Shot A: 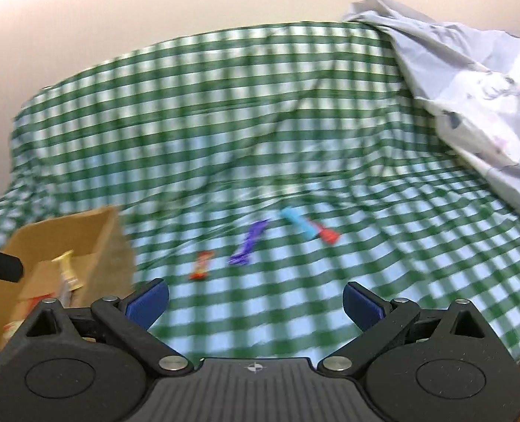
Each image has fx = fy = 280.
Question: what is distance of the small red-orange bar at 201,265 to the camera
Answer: Roughly 50.0 cm.

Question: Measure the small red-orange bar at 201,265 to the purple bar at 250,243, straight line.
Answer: Roughly 9.9 cm.

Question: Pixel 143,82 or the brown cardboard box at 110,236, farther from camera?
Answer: Pixel 143,82.

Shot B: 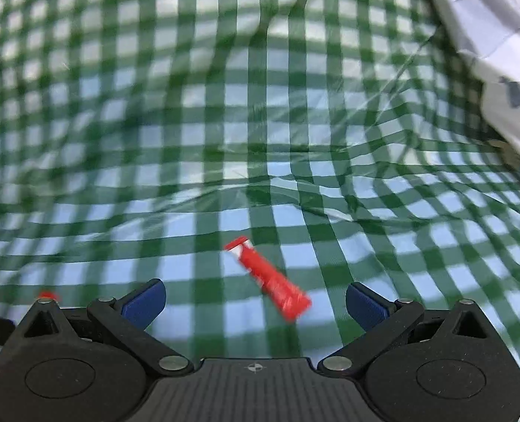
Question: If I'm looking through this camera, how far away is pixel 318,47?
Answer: Roughly 36.7 cm.

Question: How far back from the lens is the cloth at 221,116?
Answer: Roughly 37.2 cm.

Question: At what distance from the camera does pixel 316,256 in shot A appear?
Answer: Roughly 48.7 cm.

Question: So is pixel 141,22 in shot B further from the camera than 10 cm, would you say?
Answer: Yes.

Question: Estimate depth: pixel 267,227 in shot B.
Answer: Roughly 28.8 cm.

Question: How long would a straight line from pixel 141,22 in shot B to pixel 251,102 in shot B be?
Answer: Roughly 21.3 cm.

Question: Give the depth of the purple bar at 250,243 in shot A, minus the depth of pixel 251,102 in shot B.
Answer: 14.2 cm.

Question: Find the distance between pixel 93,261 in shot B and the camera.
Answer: Roughly 25.4 cm.

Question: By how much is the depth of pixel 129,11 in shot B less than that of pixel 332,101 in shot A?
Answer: 39.3 cm.

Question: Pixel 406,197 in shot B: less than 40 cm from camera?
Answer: Yes.

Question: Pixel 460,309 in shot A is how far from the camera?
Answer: Roughly 7.3 cm.

